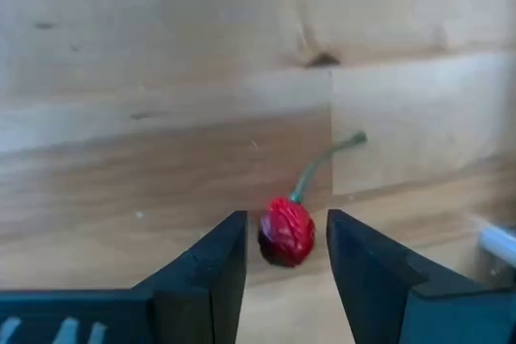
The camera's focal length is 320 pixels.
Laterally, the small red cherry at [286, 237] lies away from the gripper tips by 0.1in to the left.
